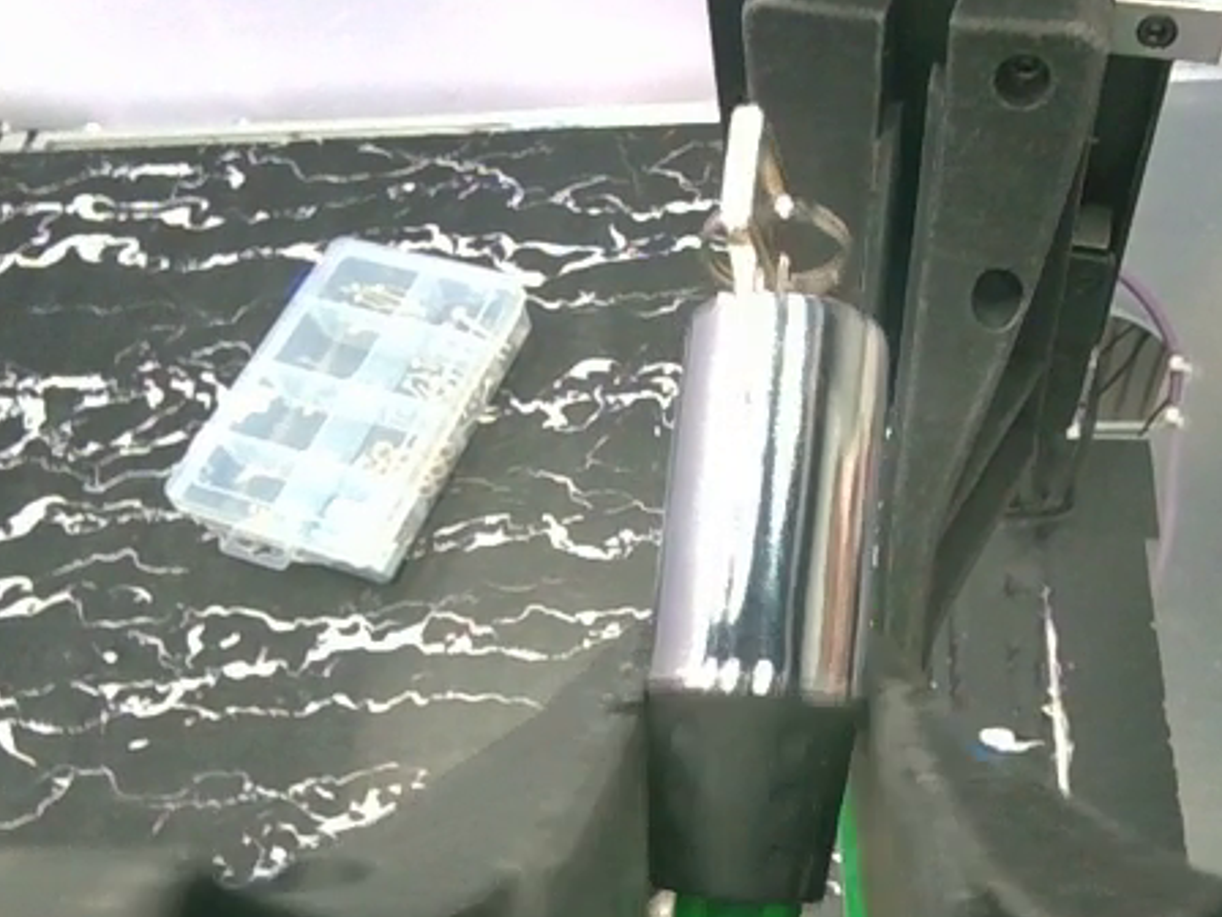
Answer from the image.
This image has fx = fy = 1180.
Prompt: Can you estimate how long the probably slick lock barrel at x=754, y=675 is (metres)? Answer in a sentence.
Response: It measures roughly 0.055 metres.

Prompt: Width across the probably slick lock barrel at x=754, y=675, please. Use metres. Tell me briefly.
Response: Around 0.019 metres, I'd say.

